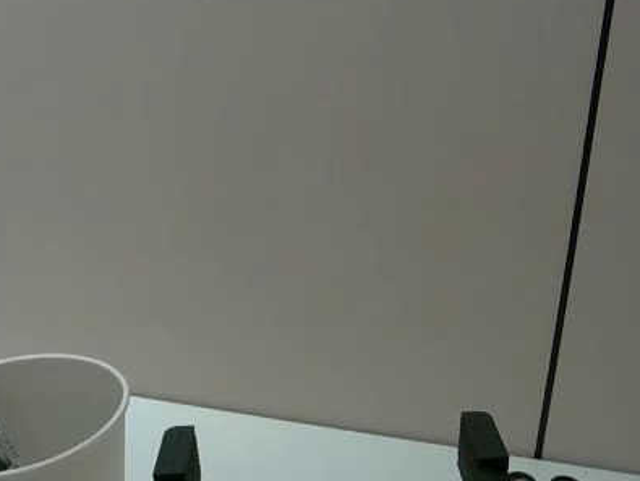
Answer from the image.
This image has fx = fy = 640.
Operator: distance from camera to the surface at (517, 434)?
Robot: ~0.409 m
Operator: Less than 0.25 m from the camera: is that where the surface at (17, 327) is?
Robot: no
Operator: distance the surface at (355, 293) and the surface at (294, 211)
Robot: ~0.065 m
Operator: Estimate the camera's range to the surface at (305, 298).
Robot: ~0.416 m
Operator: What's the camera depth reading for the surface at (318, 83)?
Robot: ~0.366 m
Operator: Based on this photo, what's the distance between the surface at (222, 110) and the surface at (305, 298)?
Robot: ~0.130 m
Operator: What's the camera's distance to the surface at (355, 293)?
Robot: ~0.406 m
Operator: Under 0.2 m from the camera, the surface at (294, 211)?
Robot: no
